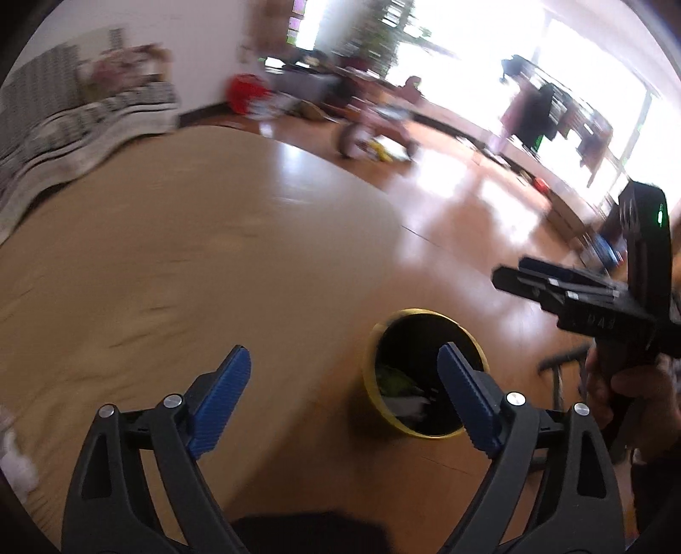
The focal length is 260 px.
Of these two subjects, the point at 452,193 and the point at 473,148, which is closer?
the point at 452,193

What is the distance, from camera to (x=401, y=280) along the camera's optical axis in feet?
2.938

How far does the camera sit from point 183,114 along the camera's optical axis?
1412 millimetres

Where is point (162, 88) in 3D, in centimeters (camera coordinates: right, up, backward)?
(-71.4, 75.3, -64.4)

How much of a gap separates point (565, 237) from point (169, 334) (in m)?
2.598

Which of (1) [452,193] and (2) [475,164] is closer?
(1) [452,193]

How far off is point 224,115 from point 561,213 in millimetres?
2977

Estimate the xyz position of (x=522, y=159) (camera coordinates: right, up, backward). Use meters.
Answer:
(2.200, 1.441, -2.380)

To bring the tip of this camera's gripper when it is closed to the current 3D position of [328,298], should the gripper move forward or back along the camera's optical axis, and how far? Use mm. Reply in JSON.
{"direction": "forward", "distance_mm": 98}

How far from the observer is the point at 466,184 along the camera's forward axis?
1.675 metres

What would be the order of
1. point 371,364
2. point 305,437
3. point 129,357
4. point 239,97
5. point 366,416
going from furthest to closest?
point 239,97, point 366,416, point 305,437, point 371,364, point 129,357

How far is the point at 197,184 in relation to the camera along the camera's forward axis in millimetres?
298

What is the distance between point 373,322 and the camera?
0.759 metres

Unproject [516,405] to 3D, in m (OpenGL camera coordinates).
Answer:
(0.054, -0.040, -0.061)

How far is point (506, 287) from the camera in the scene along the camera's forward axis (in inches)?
6.12

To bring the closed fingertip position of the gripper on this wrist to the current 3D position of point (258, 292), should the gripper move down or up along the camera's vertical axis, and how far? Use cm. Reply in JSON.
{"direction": "up", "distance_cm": 2.2}

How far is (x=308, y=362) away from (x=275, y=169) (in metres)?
0.285

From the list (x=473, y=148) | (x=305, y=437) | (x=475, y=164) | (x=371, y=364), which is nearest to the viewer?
(x=371, y=364)

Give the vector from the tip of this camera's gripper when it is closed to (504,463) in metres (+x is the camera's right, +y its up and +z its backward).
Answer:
(0.040, -0.010, 0.088)

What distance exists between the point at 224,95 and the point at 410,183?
170.7cm

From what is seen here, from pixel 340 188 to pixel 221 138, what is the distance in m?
0.262

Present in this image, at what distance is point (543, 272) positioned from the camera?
0.639 ft

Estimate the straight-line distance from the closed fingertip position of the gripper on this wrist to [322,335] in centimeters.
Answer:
7.6

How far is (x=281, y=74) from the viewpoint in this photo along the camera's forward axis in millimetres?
1942

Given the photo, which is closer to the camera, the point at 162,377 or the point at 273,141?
the point at 162,377

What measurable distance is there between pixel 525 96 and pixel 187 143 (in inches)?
102.03

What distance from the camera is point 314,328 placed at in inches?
8.11
